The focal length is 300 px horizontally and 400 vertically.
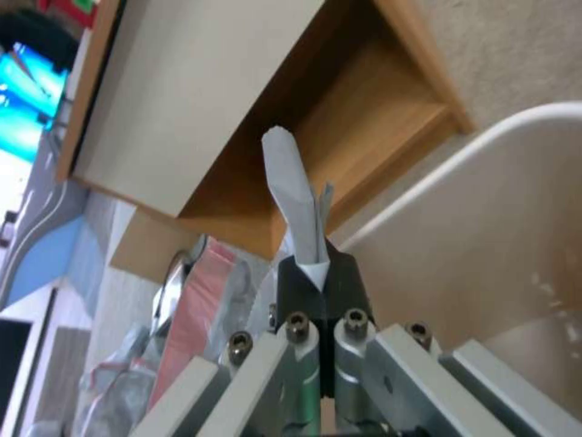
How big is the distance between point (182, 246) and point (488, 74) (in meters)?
0.992

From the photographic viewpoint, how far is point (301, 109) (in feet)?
2.166

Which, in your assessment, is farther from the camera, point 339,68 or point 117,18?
point 339,68

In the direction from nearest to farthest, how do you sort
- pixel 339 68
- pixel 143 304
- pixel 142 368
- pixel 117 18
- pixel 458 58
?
pixel 117 18, pixel 458 58, pixel 339 68, pixel 142 368, pixel 143 304

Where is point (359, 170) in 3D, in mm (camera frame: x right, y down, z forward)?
(116, -64, 498)

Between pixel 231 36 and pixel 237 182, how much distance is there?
31.1cm

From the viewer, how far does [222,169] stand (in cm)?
59.8

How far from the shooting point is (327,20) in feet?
2.059

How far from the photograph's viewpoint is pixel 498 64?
0.435m

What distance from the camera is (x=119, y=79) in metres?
0.326

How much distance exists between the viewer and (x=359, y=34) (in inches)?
22.36

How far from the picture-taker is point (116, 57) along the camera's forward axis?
0.308 meters

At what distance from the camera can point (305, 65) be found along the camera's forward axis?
683mm

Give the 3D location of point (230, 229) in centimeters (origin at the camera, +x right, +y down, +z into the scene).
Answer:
(-11.4, 1.2, 55.4)

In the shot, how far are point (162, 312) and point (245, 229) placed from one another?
66.5 cm

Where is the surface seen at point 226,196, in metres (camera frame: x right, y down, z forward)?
(-0.126, -0.036, 0.576)

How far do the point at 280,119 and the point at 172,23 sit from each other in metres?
0.425

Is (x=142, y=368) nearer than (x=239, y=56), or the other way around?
(x=239, y=56)

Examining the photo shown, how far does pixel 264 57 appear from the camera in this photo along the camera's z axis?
1.126 feet

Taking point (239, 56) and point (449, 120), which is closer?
point (239, 56)

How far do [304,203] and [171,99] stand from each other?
297mm

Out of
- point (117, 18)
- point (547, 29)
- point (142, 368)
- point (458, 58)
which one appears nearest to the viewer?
point (117, 18)

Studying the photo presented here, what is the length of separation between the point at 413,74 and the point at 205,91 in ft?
1.031
